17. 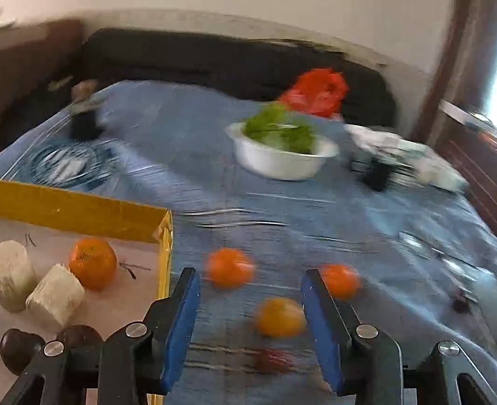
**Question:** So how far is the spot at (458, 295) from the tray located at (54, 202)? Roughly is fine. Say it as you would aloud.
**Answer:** Forty-four centimetres

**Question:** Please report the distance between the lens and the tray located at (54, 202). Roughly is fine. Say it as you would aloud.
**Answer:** Twenty centimetres

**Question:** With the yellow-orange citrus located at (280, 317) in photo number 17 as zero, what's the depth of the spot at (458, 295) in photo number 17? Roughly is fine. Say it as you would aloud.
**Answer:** Six centimetres

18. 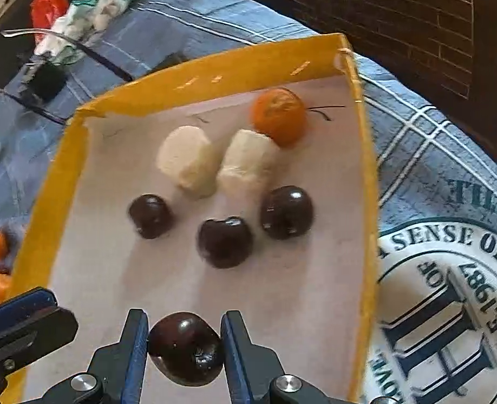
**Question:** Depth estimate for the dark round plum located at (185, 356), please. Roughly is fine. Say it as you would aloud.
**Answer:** Ten centimetres

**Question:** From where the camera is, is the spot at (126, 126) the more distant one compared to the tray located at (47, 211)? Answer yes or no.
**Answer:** Yes

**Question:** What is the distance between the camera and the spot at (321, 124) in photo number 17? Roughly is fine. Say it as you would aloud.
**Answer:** Sixty-four centimetres

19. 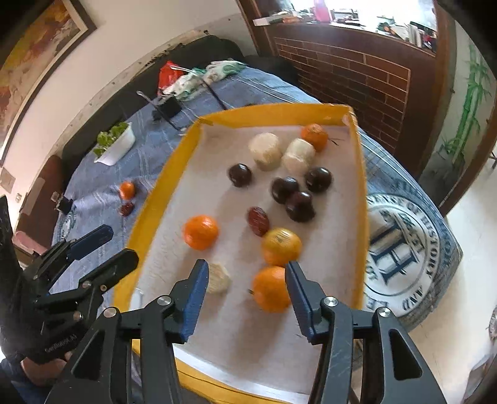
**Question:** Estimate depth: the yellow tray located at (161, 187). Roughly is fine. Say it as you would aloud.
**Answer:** Twenty-three centimetres

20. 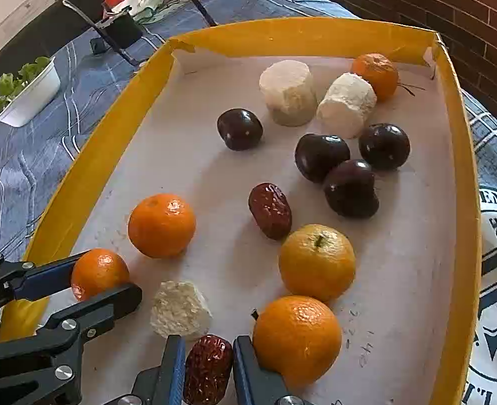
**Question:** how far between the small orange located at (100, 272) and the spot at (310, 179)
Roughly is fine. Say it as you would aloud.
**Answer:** Twelve centimetres

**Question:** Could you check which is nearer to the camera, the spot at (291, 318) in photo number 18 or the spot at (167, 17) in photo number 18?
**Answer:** The spot at (291, 318) in photo number 18

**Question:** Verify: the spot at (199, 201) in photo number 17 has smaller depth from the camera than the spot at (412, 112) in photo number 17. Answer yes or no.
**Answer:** Yes

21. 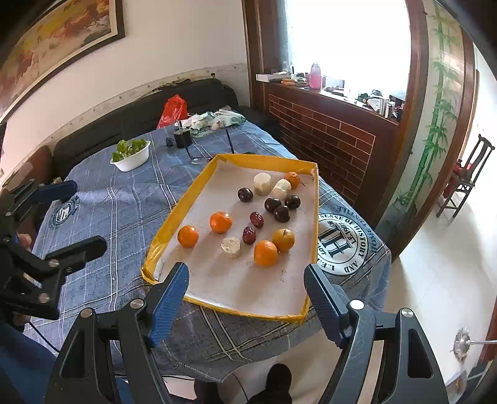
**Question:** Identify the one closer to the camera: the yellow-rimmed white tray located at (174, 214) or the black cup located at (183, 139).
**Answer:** The yellow-rimmed white tray

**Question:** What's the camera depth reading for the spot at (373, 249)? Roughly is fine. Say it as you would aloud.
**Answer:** Twenty-seven centimetres

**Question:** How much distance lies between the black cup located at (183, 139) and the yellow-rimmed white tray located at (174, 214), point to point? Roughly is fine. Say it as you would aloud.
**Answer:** Thirty-eight centimetres

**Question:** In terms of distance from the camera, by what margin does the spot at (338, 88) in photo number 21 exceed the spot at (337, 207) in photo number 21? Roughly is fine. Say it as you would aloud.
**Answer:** Fifty-five centimetres

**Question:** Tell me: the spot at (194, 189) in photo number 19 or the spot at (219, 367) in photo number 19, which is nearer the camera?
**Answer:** The spot at (219, 367) in photo number 19

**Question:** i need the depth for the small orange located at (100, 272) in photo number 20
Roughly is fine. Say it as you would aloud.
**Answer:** Fourteen centimetres

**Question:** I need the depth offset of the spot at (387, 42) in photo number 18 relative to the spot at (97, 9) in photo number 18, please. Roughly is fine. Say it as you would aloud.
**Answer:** Thirty-nine centimetres

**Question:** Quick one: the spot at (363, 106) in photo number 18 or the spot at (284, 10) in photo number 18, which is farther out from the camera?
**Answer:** The spot at (284, 10) in photo number 18

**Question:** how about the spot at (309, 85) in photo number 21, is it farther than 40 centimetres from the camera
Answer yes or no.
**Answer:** Yes

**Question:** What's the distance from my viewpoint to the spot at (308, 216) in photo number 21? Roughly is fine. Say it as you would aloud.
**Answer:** Thirty-three centimetres

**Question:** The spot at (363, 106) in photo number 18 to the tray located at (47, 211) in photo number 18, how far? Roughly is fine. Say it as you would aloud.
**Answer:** Twenty-four centimetres

